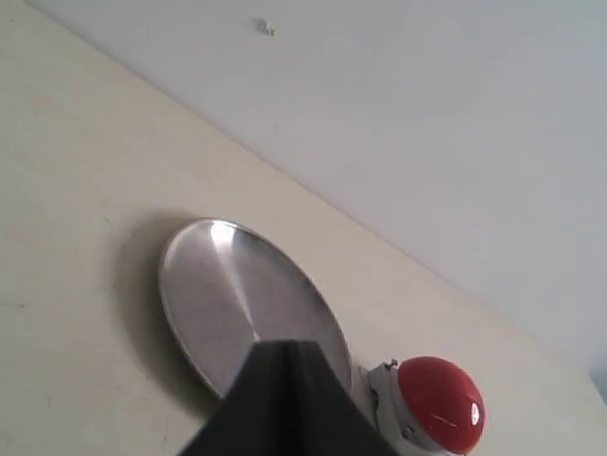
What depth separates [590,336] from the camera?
1026 millimetres

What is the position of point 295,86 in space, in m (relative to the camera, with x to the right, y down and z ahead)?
(-0.009, -0.153, 0.644)

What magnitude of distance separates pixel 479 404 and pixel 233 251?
0.256 m

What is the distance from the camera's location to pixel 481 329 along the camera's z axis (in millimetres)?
871

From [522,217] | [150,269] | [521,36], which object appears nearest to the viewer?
[150,269]

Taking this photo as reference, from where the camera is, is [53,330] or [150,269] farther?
[150,269]

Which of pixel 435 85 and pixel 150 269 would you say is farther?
pixel 435 85

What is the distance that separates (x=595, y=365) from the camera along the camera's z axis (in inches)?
42.86

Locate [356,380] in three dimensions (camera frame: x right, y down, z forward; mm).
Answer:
(49, 140, 551)

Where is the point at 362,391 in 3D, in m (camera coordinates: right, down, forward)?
(0.054, 0.149, 0.549)

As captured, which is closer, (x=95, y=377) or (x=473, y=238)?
(x=95, y=377)

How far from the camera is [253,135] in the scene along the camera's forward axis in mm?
683

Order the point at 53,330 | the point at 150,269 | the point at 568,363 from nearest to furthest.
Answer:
the point at 53,330, the point at 150,269, the point at 568,363

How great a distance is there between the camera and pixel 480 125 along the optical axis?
2.305 ft

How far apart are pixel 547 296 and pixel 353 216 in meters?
0.370

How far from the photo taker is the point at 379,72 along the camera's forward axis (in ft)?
2.099

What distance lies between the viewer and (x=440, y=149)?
2.373 feet

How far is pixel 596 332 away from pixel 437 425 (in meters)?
0.634

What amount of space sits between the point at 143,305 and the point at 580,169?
1.939ft

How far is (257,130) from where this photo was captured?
67.8 centimetres

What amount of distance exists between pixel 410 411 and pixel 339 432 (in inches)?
18.07

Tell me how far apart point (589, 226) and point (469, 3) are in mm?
401

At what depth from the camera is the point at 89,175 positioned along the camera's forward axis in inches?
18.21
